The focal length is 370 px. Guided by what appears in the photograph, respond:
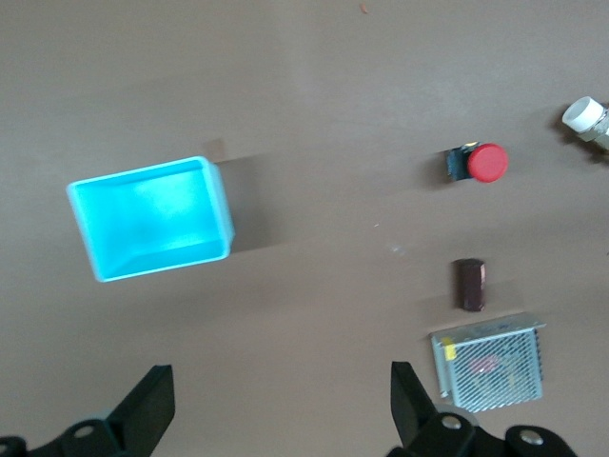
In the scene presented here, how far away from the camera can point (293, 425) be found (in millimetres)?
508

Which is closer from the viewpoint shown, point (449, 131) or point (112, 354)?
point (449, 131)

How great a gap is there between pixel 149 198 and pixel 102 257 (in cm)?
8.9

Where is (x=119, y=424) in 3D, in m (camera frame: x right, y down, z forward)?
(-0.058, 0.059, 0.113)

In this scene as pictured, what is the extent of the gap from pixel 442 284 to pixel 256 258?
23.9 cm

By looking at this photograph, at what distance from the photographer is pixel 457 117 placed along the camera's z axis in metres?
0.429

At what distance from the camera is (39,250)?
458mm

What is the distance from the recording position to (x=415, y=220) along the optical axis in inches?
17.81

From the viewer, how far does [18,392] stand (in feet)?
1.629

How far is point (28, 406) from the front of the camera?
0.500 meters

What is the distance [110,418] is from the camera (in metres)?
0.116

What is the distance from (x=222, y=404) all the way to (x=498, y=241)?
0.421 m

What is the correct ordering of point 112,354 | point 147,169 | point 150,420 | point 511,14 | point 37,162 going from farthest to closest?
point 112,354 > point 37,162 > point 511,14 > point 147,169 > point 150,420

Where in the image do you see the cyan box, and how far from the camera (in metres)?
(152, 220), 0.450 metres

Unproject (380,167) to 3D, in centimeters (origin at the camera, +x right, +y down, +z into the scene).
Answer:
(8.7, -7.8, 43.9)

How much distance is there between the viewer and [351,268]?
1.523 ft

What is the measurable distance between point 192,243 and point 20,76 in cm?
26.9

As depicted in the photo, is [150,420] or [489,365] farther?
[489,365]
